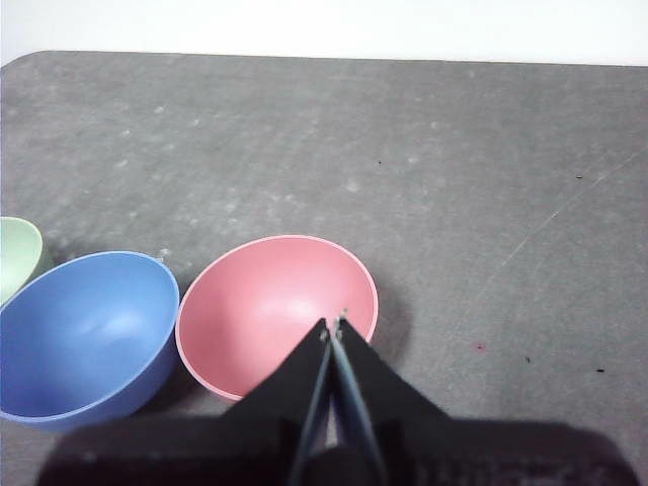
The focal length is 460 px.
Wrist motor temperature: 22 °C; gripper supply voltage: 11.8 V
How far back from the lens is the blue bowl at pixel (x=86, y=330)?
39.7 centimetres
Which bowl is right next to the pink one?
The blue bowl is right next to the pink one.
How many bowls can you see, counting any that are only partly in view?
I can see three bowls.
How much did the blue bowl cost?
I can't tell the blue bowl's price from a photo.
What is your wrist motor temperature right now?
It's 22 °C.
